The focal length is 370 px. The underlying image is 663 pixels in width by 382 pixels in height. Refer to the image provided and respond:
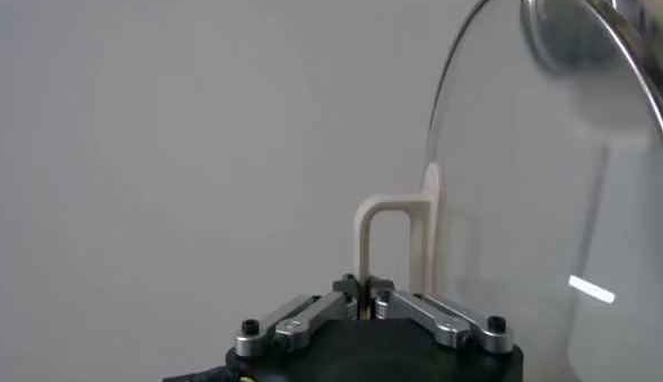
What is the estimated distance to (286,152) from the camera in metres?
0.57

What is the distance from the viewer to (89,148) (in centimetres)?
59.8

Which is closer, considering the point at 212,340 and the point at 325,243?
the point at 325,243

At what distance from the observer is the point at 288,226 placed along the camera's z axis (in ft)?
1.97

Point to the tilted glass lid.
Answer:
(566, 213)

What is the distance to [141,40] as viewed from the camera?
558mm

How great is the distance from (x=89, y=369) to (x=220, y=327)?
267 mm

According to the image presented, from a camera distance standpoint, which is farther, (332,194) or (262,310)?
(262,310)

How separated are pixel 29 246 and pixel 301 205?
468 mm

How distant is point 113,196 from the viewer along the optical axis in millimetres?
610

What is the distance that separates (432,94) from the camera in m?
0.54

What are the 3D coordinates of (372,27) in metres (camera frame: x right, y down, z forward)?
(0.058, -0.231, 0.527)

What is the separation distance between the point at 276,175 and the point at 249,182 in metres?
0.04

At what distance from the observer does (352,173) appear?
0.57m

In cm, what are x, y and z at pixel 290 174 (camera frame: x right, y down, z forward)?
(-6.3, -2.5, 58.2)

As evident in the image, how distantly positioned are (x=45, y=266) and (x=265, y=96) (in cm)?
48.1

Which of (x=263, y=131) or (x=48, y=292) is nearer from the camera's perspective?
(x=263, y=131)

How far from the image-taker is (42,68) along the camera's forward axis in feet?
1.89
